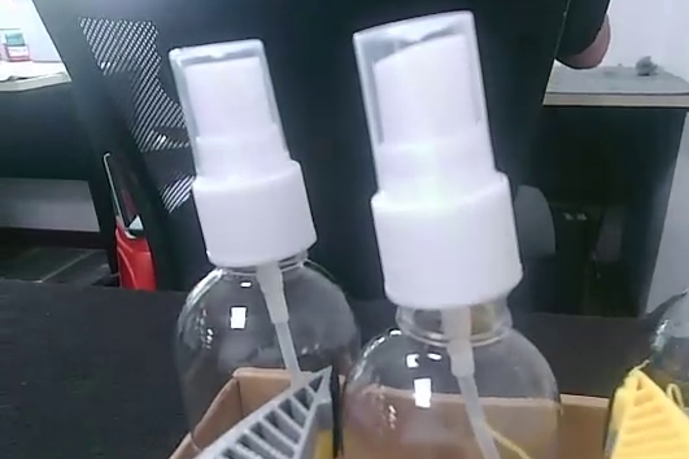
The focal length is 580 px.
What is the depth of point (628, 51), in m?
1.542
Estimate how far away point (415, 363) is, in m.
0.120
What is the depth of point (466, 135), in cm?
10.6
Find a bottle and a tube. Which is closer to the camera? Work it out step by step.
Bottle: at (264, 310), depth ≈ 14.4 cm
Tube: at (457, 319), depth ≈ 11.6 cm
Depths: 11.6 < 14.4
Closer to the camera: tube
